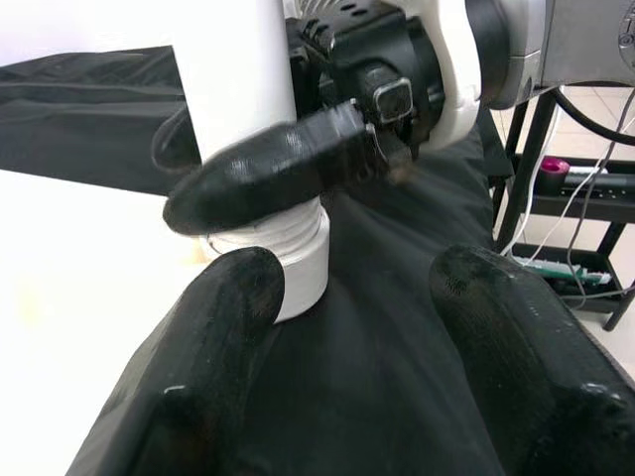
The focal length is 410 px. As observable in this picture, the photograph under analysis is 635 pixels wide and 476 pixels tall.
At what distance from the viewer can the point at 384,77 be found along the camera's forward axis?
4.48 inches

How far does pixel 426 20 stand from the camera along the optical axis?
11.9 cm

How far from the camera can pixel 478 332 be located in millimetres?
75

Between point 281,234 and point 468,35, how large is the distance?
84 mm

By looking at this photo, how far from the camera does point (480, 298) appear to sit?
7.5 cm

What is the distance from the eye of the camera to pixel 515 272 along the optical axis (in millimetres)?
76

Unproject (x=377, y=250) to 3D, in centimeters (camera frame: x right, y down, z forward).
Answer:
(2.9, 0.8, 20.4)

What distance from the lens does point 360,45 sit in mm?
116

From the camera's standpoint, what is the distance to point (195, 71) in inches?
4.65

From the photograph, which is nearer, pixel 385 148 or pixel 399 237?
pixel 385 148

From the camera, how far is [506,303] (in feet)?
0.22

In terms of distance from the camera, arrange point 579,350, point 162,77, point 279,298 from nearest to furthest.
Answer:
1. point 579,350
2. point 279,298
3. point 162,77

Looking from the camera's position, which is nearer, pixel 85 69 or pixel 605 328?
pixel 85 69

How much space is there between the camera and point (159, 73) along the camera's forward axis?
43.5 cm

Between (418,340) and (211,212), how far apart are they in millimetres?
95

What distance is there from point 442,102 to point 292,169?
5.4cm

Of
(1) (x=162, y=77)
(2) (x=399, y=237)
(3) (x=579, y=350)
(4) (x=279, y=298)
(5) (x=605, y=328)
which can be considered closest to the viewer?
(3) (x=579, y=350)

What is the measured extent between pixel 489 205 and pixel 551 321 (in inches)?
7.79

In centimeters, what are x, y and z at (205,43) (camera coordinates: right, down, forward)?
(-3.3, -5.4, 11.4)

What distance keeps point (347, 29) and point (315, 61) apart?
18mm

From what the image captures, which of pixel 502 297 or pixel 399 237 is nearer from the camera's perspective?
pixel 502 297

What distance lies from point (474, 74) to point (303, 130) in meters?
0.06

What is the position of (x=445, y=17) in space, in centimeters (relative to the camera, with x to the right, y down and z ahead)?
(3.6, -6.3, 11.6)
